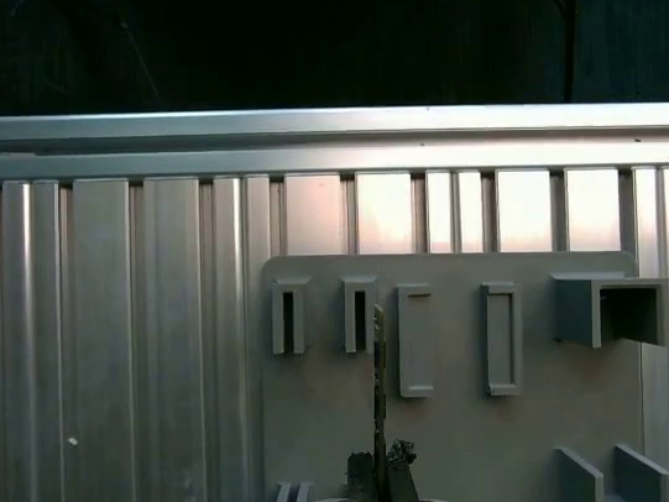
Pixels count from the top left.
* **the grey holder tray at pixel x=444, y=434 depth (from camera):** 260 mm
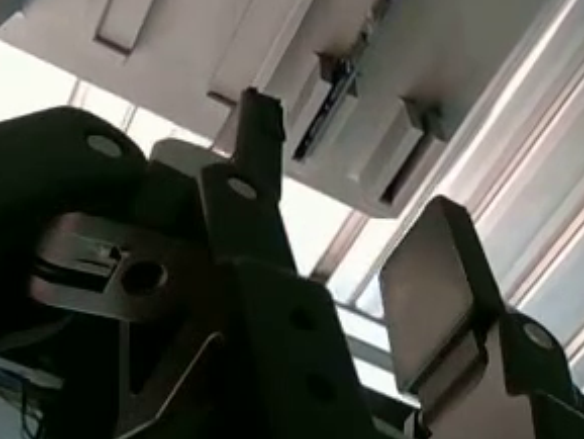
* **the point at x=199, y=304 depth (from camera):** 101 mm
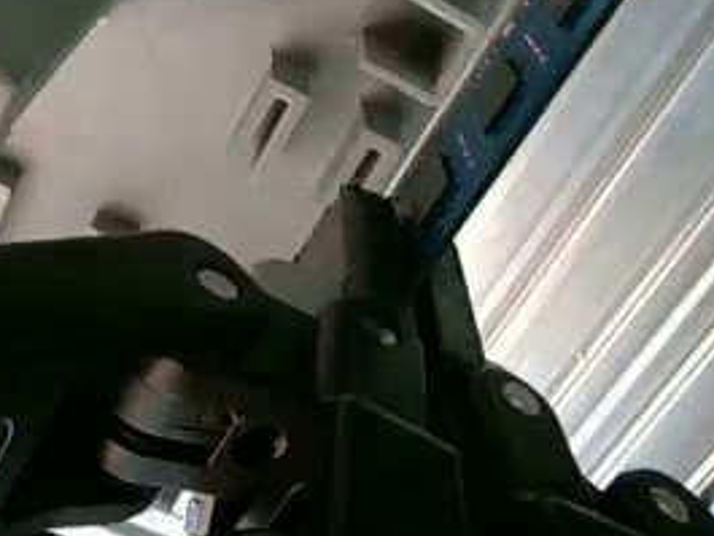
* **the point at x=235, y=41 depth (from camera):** 359 mm
